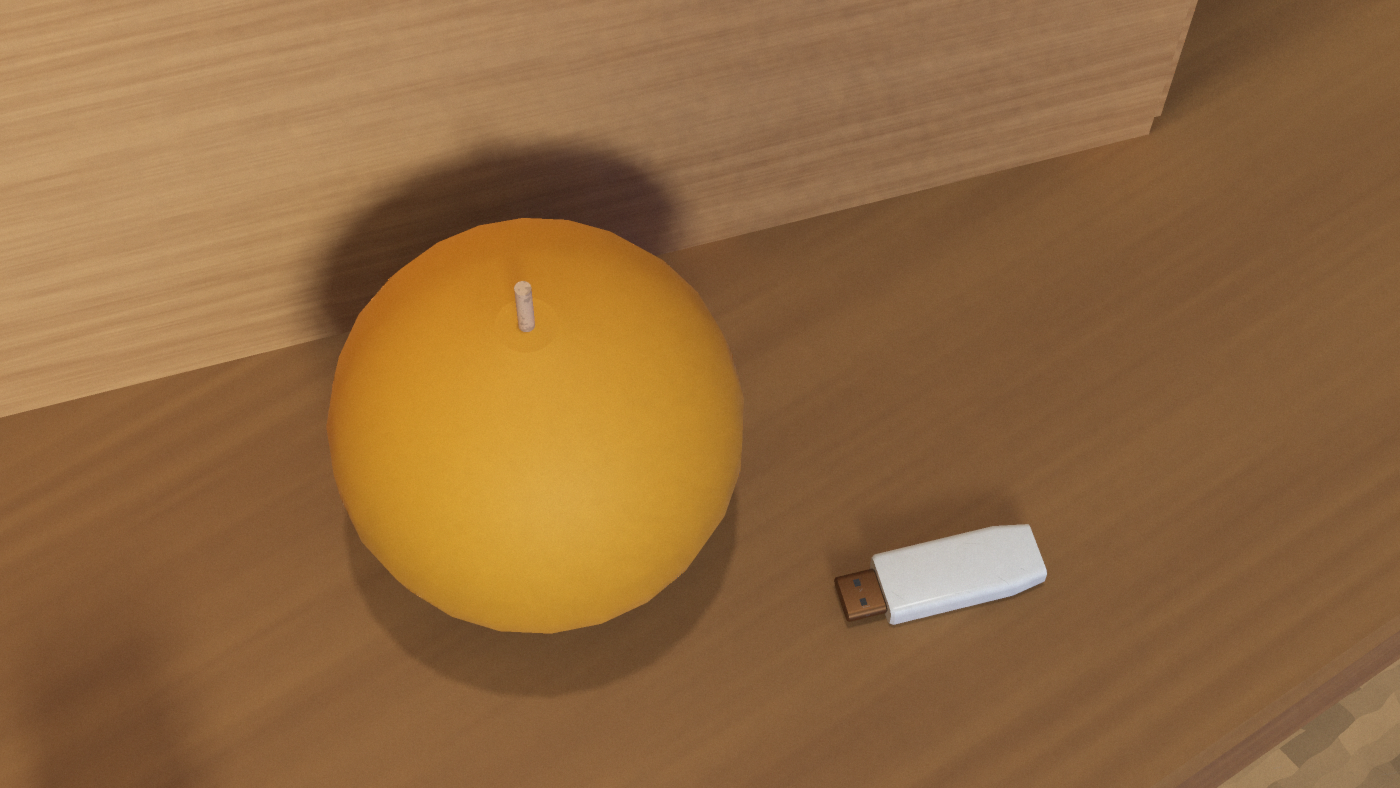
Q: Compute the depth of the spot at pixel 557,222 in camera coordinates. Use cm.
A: 34.5 centimeters
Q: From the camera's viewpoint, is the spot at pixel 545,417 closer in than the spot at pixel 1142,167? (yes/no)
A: yes
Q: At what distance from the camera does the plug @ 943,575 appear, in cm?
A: 36.6 centimeters
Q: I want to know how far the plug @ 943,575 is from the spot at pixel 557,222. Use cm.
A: 8.9 centimeters
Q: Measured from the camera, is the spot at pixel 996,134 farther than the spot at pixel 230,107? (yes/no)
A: yes
